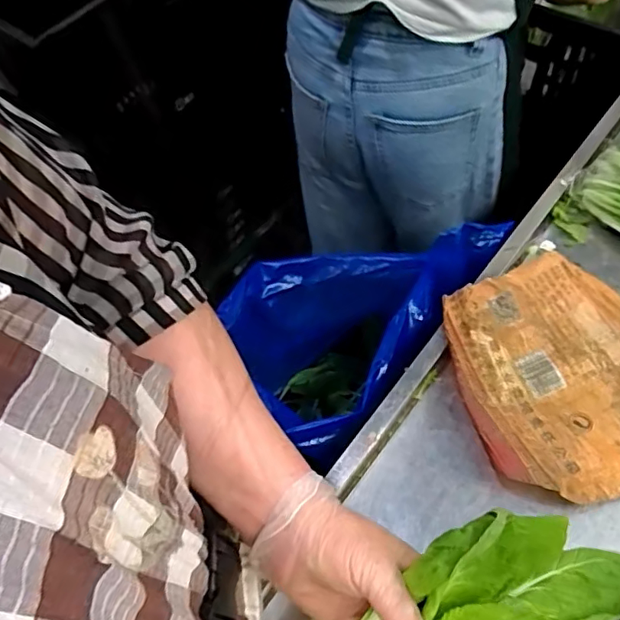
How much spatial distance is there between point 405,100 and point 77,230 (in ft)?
1.824

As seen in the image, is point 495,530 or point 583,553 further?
point 583,553

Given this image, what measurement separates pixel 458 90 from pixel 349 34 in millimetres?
154

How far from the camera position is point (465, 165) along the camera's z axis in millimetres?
834

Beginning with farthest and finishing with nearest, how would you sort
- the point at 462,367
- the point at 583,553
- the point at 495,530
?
the point at 462,367, the point at 583,553, the point at 495,530

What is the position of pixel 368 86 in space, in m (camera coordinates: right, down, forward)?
(0.087, -0.286, 0.783)

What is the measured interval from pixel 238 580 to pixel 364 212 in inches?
28.86

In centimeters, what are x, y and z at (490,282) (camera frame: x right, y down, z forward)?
(20.3, -2.7, 59.9)

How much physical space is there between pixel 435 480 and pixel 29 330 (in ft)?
1.314

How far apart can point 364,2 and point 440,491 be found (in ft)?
1.924

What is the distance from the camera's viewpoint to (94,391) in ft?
0.753

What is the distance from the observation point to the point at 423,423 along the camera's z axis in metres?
0.543

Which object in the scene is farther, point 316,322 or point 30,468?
point 316,322

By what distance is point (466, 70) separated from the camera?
741 mm

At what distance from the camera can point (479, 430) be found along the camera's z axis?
1.637ft

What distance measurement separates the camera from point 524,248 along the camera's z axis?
25.24 inches

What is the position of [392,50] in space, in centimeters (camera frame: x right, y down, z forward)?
(11.4, -31.9, 75.6)

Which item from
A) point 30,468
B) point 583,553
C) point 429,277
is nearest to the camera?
point 30,468

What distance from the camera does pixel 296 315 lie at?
72.6 cm

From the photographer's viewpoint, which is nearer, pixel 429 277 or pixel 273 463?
pixel 273 463

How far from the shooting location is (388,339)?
0.647 meters

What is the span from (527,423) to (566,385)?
0.217ft

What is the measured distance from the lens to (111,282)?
1.157ft
